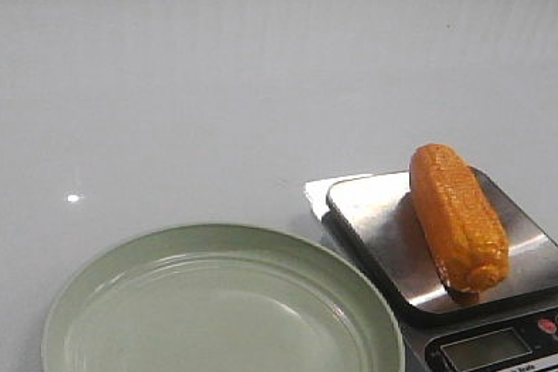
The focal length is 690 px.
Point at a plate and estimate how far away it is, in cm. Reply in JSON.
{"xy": [191, 313], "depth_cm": 42.6}
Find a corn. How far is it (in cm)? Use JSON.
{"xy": [459, 221], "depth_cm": 41.9}
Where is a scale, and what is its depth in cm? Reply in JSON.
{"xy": [519, 338], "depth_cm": 42.7}
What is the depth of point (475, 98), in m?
0.722
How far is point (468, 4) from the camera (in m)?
0.923
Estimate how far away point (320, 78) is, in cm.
70.6
